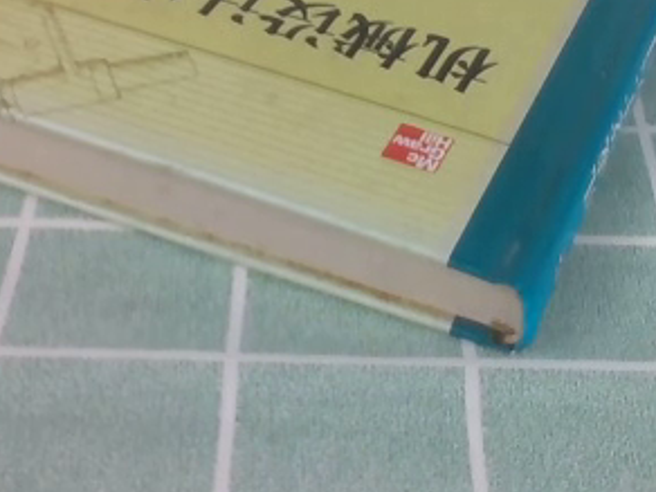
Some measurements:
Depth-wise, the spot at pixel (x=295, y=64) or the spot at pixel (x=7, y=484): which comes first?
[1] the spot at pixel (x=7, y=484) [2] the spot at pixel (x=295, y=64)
[1]
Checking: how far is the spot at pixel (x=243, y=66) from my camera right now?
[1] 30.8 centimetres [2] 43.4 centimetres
[1]
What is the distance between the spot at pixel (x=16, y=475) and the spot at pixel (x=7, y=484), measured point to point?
0.2 centimetres.
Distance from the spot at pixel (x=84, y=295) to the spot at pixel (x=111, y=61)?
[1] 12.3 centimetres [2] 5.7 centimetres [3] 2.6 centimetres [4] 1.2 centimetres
[2]
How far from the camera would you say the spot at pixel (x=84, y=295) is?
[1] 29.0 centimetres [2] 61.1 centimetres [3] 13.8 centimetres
[1]
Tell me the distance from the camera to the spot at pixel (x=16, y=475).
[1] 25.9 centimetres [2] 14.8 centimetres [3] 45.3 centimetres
[1]
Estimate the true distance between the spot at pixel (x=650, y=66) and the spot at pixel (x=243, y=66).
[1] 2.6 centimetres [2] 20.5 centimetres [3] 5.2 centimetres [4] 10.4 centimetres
[4]
